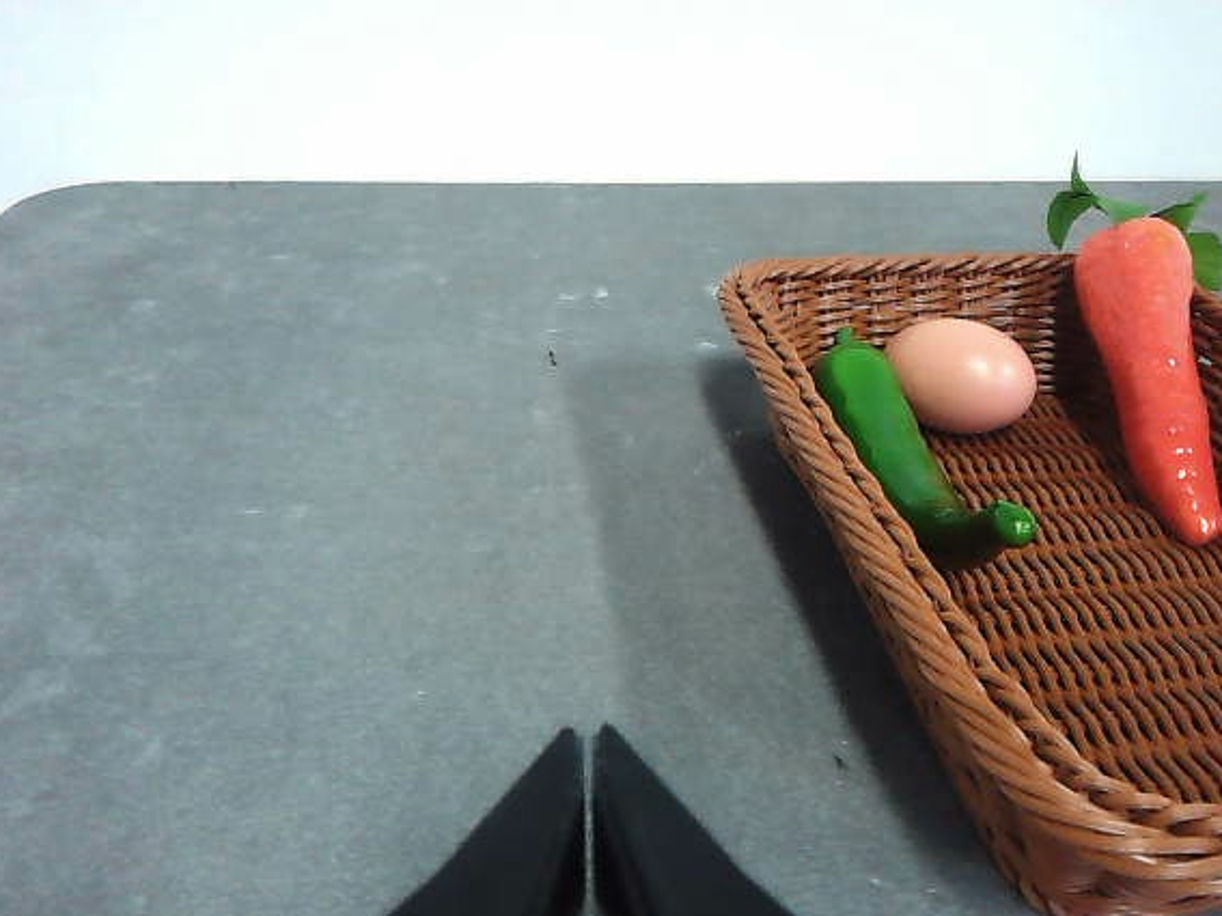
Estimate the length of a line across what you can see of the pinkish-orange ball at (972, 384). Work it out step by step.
Physical size: about 4.7 cm
Opposite edges: (940, 320), (995, 430)
Size in pixels = sqrt((995 - 940)^2 + (430 - 320)^2) = 123 px
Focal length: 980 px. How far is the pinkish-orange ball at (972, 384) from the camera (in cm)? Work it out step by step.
Distance from the camera = focal length * physical size / size in pixels = 980 * 4.7 / 123 = 37.4 cm
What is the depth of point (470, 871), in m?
0.086
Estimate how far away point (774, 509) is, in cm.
36.7
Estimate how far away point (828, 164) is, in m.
0.716
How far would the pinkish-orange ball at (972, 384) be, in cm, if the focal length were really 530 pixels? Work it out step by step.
Distance from the camera = focal length * physical size / size in pixels = 530 * 4.7 / 123 = 20.3 cm
